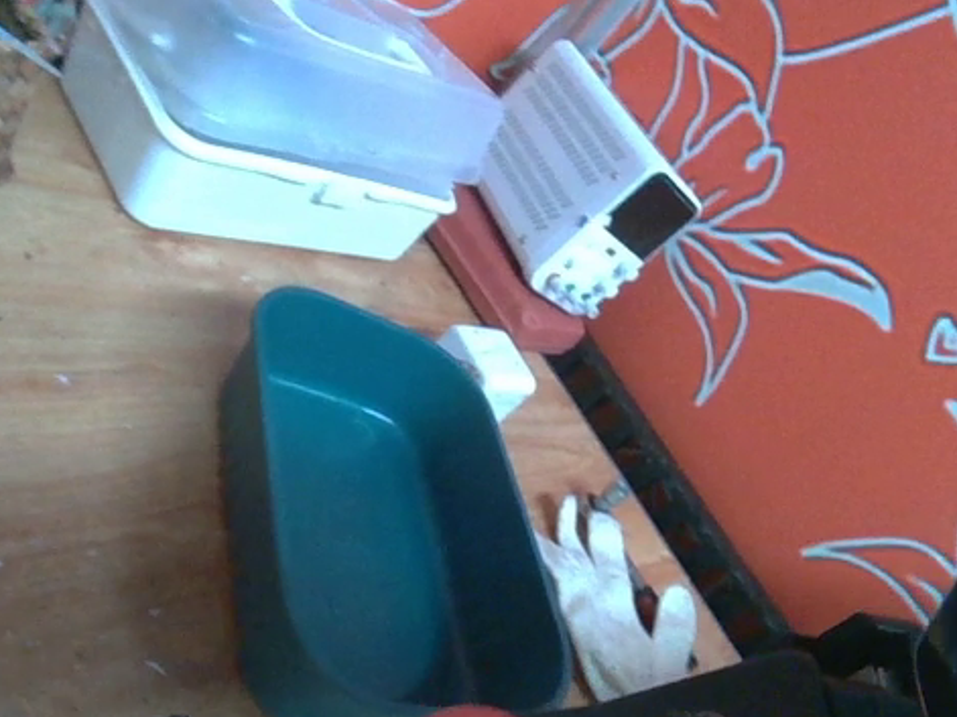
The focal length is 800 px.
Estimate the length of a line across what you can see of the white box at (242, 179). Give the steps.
Real span ~ 26.0 cm
Endpoints: (63, 86), (392, 258)
Span in the image = sqrt((392 - 63)**2 + (258 - 86)**2) = 371 px
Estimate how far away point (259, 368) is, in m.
0.37
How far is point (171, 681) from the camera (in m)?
0.33
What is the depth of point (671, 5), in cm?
73.0
